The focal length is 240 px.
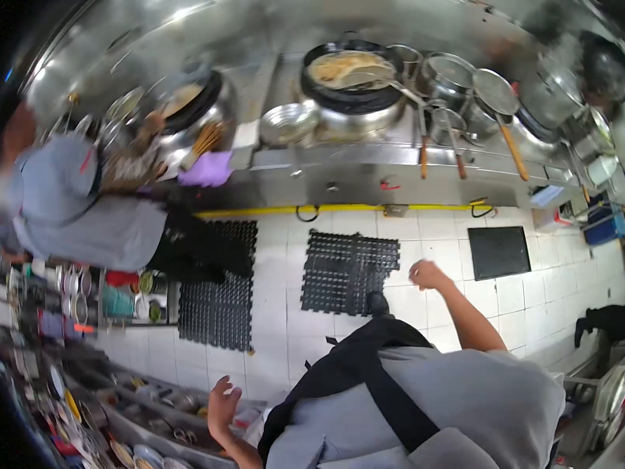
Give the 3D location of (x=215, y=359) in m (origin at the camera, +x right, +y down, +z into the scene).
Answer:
(-0.649, 0.795, 1.300)

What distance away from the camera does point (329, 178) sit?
151.2cm

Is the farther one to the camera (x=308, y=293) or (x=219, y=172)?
(x=308, y=293)

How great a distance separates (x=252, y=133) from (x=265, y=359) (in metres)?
1.23

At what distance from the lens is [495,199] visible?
141.8 cm

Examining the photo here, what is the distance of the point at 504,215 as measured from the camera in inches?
56.64

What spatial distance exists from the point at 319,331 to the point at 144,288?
44.75 inches

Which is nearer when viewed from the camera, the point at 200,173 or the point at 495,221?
the point at 200,173

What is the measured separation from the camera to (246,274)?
4.783ft

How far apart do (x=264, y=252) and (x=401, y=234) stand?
0.89 meters

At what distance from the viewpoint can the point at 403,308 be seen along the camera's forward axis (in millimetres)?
1335

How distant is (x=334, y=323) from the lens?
134.7 centimetres

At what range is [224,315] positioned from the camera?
1.39 meters

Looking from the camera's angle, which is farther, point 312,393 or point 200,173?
point 200,173

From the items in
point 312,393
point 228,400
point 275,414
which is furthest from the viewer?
point 228,400

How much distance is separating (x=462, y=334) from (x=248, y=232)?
136.8 centimetres

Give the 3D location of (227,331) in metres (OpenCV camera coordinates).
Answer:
(-0.546, 0.601, 1.359)

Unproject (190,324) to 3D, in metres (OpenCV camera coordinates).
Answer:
(-0.824, 0.586, 1.364)

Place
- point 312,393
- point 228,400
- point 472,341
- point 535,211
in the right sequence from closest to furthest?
point 312,393, point 472,341, point 228,400, point 535,211

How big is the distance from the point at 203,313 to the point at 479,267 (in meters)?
1.87

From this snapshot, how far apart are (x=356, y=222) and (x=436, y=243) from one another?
21.77 inches

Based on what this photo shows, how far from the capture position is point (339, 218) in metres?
1.53

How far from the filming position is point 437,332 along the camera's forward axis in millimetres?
1214
